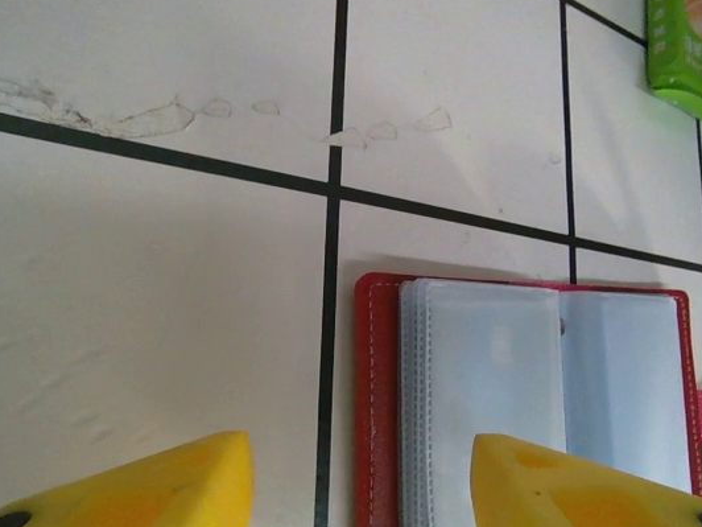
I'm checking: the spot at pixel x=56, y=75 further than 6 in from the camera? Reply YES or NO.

NO

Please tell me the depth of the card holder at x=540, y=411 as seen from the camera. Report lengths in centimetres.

Approximately 15.2 cm

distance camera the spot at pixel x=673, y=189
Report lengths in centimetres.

Approximately 23.3 cm

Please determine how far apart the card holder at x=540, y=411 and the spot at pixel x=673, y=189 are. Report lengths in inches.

Approximately 5.6 in

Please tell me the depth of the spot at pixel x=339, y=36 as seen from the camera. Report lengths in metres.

Approximately 0.150 m

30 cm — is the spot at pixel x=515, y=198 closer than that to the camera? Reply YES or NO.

YES

